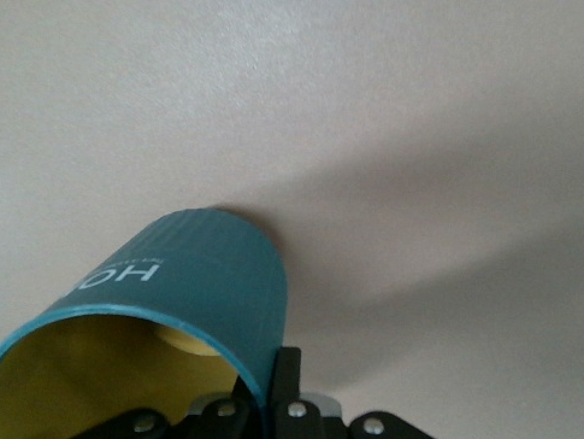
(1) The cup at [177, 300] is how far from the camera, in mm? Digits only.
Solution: 125
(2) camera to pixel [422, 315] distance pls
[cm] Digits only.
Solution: 21.7
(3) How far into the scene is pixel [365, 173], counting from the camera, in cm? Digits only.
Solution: 20.4
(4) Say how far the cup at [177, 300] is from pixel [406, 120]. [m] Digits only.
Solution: 0.124
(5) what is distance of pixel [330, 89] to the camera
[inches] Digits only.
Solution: 7.8
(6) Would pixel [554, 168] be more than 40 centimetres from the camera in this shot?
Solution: no
